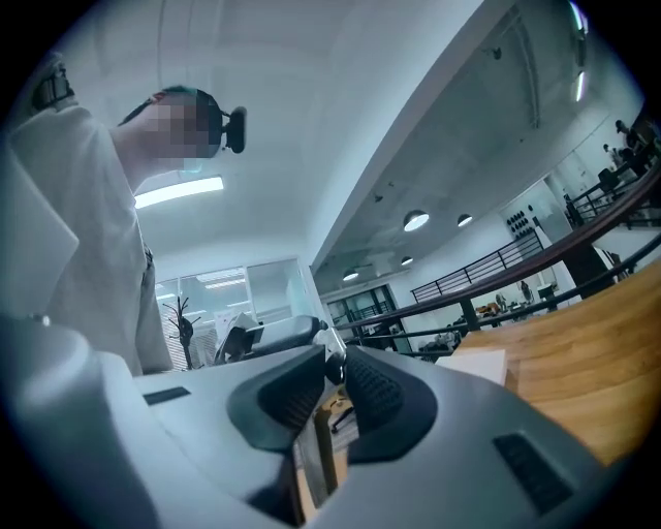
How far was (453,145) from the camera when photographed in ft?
7.560

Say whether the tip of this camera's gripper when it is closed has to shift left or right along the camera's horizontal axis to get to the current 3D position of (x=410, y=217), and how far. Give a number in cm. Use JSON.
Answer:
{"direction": "right", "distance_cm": 140.9}

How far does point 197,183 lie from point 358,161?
1.728 metres

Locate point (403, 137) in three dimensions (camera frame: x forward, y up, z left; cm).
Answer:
(95.8, 104.1, -55.1)

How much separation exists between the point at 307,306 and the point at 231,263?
1.494 m

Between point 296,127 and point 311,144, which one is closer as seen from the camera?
point 296,127

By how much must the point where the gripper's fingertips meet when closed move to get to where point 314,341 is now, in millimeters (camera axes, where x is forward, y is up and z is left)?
(25, -11, 10)

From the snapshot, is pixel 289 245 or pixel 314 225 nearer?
pixel 314 225

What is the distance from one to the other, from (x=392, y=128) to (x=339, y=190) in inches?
34.35

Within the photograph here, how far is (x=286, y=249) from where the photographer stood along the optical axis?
9.163 ft

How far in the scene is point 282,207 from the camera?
2.891 metres

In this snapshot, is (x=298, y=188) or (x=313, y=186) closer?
(x=313, y=186)

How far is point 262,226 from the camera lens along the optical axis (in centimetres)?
278.9

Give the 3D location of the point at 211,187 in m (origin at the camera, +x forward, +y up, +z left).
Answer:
(1.416, 0.951, 1.418)

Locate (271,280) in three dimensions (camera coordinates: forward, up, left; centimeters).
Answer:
(286.4, -21.3, 119.3)

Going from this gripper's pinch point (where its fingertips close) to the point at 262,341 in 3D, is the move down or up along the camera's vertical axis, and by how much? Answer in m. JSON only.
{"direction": "down", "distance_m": 0.023}

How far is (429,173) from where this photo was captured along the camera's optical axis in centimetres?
300.2

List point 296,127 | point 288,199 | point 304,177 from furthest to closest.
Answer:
point 288,199, point 304,177, point 296,127

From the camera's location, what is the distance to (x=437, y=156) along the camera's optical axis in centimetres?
258.7

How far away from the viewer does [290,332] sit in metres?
0.140

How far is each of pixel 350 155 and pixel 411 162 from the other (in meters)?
2.257

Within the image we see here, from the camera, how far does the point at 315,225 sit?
2440mm

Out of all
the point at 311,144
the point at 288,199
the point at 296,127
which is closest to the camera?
the point at 296,127

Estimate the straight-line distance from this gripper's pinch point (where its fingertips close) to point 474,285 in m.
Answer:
0.991

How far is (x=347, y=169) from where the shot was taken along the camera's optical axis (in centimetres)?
144.0

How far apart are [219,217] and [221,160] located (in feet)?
3.535

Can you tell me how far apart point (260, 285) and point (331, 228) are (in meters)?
1.742
